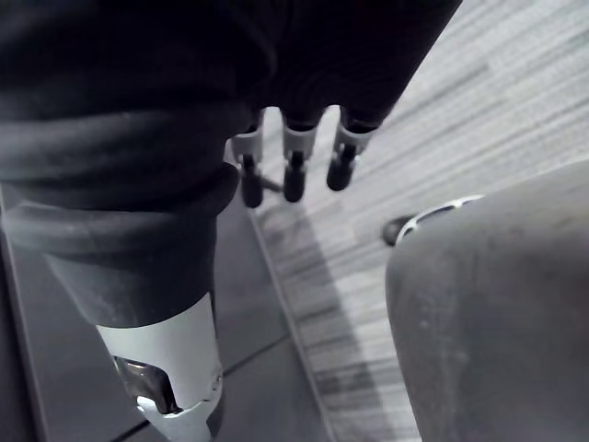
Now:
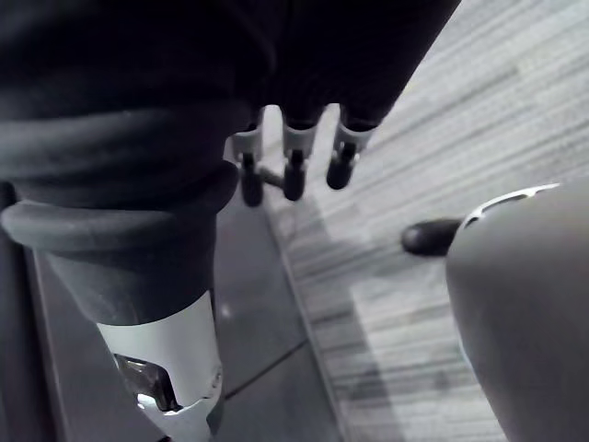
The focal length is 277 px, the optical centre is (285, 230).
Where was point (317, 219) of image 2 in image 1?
[303, 217]
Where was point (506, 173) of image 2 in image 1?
[479, 167]
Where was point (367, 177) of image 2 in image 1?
hidden
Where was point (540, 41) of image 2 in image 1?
[509, 38]
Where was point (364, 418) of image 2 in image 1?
[353, 410]
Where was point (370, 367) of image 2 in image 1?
[357, 360]
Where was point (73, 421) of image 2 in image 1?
[52, 415]
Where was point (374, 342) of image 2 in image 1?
[360, 335]
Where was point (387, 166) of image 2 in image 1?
[367, 163]
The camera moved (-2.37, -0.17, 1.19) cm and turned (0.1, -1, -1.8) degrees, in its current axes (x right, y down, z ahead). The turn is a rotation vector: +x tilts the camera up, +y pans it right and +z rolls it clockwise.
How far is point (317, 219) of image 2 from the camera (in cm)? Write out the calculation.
In image 1: (303, 217)
Lens distortion: small
Without the rotation = (303, 217) rotated by (-0.1, 1, 1.8) degrees = (308, 218)
Parallax in x = 308 - 317 = -9 px, too small to triangulate
Depth by eye ≈ 65.8 cm
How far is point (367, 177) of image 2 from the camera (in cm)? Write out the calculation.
In image 1: hidden, so can't triangulate
Depth by eye ≈ 59.9 cm
